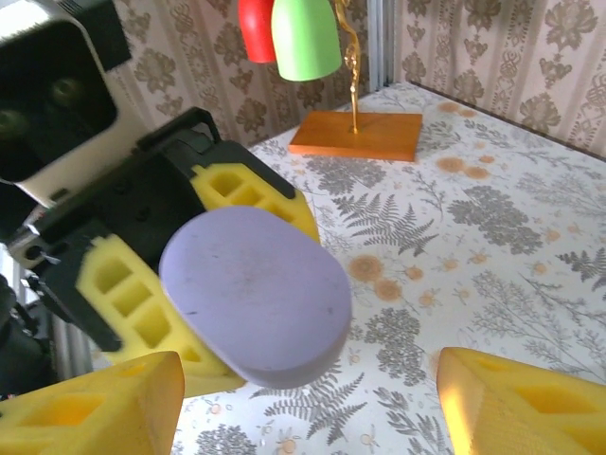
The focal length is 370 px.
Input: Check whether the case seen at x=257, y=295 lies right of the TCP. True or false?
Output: false
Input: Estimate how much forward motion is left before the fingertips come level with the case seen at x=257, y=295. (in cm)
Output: ~1.1cm
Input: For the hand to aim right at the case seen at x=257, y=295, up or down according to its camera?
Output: up
